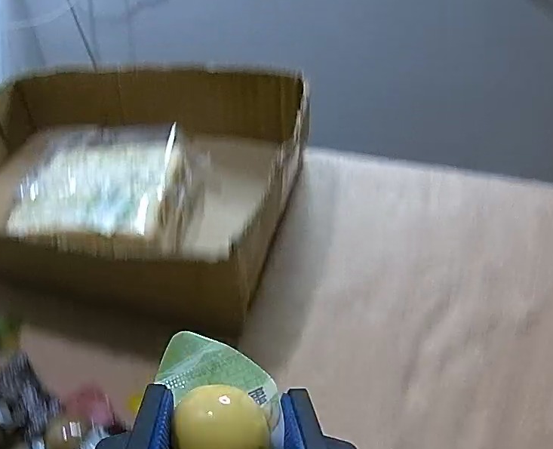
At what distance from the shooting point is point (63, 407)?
0.641ft

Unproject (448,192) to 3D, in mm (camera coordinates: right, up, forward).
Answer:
(120, 24, 309)

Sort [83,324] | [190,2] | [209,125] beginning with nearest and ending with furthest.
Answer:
[83,324] < [209,125] < [190,2]

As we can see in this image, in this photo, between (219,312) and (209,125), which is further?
(209,125)

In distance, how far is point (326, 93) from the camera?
0.726 m

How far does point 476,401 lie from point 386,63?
1.888 ft

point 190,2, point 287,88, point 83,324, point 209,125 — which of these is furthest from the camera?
point 190,2

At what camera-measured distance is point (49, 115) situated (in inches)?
14.38

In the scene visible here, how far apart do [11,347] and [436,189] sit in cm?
29.0

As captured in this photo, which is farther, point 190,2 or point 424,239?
point 190,2

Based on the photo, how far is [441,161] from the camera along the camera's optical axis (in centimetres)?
76.1

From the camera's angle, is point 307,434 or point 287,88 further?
point 287,88

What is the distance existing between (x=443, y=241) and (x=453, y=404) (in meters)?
0.108

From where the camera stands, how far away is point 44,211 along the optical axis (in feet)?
0.829

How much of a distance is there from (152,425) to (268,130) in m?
0.263

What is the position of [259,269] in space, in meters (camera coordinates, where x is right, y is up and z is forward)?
(-0.009, -0.023, 0.243)

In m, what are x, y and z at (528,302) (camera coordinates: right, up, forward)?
(0.148, -0.041, 0.240)

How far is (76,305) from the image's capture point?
0.248 m

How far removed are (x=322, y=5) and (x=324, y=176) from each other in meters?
0.421

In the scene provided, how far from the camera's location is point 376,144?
76.9cm

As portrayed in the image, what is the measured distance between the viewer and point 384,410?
0.656ft

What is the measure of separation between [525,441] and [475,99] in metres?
0.604

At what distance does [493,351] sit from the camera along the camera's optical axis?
22.0 centimetres
